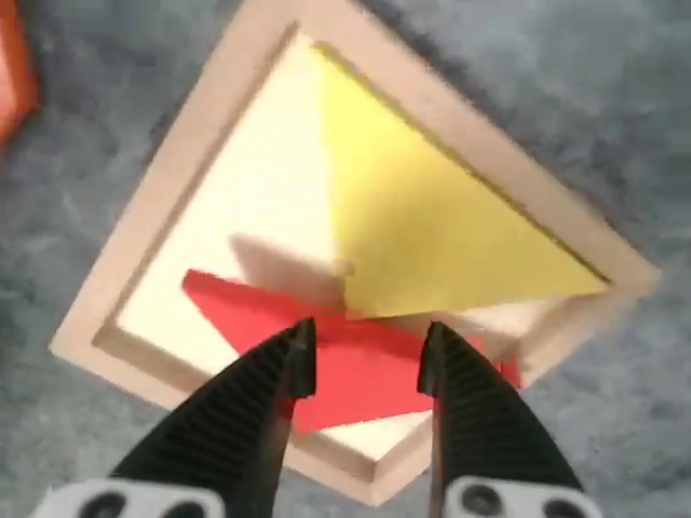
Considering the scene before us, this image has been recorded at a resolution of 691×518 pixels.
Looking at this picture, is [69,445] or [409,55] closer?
[409,55]

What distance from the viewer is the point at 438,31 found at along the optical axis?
4.14 inches

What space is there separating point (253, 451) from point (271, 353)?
2.9 centimetres

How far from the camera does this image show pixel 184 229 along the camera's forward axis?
0.422 feet

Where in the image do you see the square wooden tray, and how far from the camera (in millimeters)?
(206, 118), 107 millimeters

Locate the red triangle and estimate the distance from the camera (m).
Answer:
(356, 372), 0.142 m

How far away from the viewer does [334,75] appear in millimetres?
101

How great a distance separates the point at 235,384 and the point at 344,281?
0.043 meters

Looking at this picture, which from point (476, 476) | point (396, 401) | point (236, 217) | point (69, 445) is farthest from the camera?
point (69, 445)

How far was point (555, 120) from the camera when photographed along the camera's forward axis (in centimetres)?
11.4

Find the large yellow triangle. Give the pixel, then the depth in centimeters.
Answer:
(433,216), 11.8 centimeters

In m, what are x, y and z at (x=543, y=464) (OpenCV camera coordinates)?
(0.031, 0.034, 0.081)

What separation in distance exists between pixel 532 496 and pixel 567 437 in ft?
0.348

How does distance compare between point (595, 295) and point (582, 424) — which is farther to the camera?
point (582, 424)

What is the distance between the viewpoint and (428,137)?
0.110 meters

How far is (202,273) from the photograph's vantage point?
5.21 inches

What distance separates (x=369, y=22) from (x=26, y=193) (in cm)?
9.7

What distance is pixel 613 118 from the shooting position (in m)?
0.114

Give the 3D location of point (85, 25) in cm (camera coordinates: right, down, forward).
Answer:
(-5.9, -5.1, 10.6)

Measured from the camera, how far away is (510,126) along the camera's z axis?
11.5 centimetres
